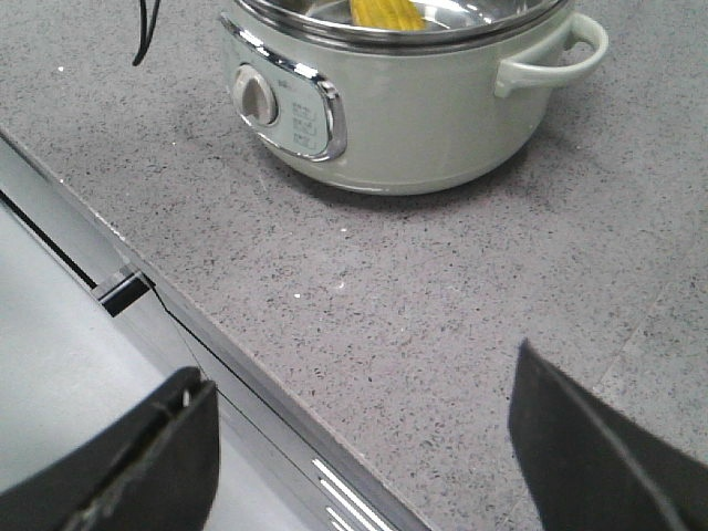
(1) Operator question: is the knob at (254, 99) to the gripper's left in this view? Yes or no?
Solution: yes
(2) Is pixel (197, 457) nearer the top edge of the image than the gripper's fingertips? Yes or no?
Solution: No.
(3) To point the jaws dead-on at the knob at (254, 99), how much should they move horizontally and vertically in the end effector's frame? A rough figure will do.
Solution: Go 65 mm left and 41 mm up.
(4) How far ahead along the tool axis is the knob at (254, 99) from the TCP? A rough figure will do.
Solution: 259 mm more.
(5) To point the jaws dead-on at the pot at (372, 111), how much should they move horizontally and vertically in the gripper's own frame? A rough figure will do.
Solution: It's 8 mm right and 36 mm up in the gripper's frame.
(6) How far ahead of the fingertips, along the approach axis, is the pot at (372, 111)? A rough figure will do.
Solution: About 232 mm.
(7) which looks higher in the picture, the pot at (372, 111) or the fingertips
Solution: The pot at (372, 111) is higher in the picture.
